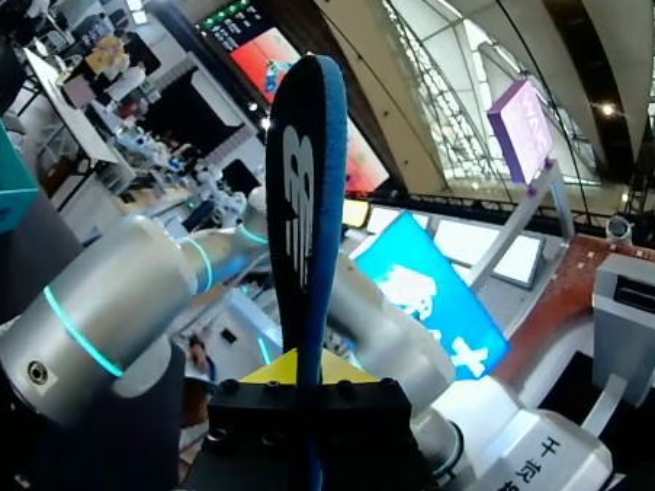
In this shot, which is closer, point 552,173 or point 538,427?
point 538,427

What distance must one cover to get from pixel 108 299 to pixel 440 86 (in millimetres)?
6500

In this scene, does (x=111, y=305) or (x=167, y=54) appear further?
(x=167, y=54)

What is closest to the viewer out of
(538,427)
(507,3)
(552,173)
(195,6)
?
(538,427)

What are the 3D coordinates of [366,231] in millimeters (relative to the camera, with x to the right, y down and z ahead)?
(712, -247, 5553)

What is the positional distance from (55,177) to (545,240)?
4309 mm

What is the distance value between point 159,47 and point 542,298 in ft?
26.753

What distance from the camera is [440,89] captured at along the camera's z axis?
5.279m

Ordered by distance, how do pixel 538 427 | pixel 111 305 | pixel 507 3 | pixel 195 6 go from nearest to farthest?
pixel 111 305 < pixel 538 427 < pixel 507 3 < pixel 195 6

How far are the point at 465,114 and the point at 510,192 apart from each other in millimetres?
1819

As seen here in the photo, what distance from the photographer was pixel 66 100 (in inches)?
56.98

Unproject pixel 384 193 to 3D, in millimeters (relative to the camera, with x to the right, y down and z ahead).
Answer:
(1282, -1153, 6790)

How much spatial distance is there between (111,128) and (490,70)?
581.6cm

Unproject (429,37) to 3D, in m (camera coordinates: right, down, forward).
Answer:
(2.027, -3.983, 4.708)

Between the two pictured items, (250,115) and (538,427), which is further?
(250,115)

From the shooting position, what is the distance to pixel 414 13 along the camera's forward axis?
4.547m

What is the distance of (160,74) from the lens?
5.421 m

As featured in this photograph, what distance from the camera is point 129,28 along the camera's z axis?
4.559 meters

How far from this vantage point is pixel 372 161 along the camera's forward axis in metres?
6.696

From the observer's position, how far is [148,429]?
19.70 inches

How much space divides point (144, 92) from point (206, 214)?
10.868 ft

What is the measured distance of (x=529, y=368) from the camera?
1.732m

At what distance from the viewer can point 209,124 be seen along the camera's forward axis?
6.089 meters
